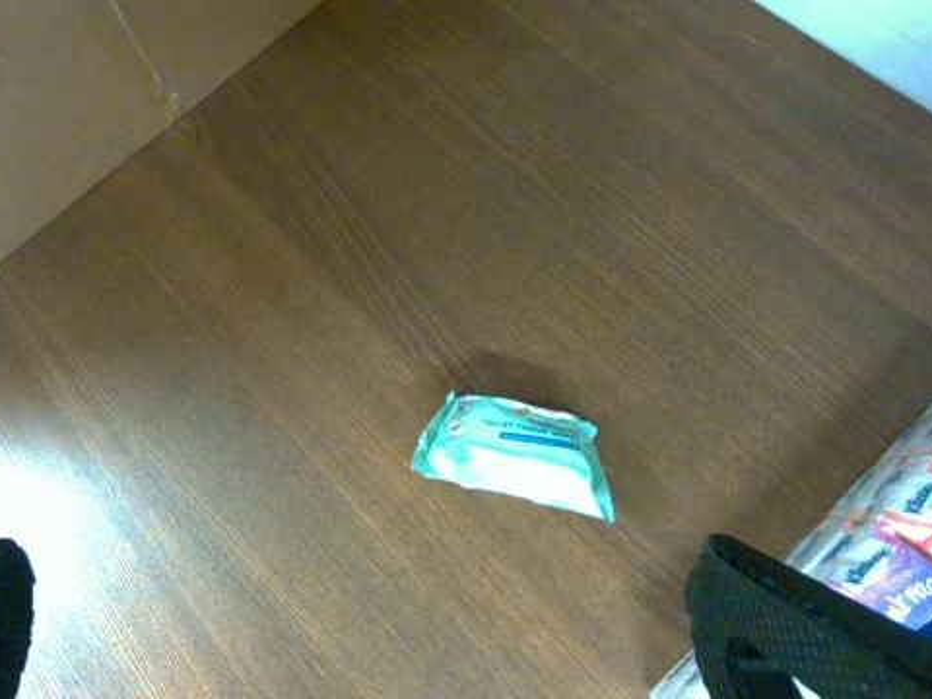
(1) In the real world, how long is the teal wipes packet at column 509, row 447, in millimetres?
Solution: 112
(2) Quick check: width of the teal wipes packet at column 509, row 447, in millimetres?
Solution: 59
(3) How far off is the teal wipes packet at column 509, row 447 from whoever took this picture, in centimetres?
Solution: 39.0
